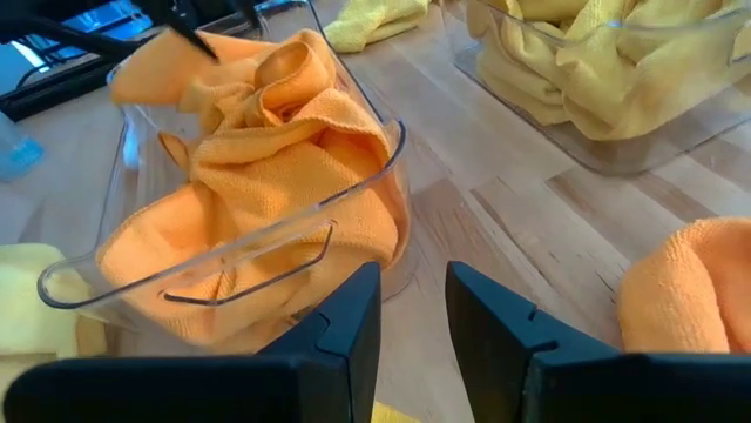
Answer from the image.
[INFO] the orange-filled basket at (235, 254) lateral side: left
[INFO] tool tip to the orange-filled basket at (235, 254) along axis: 4.0 cm
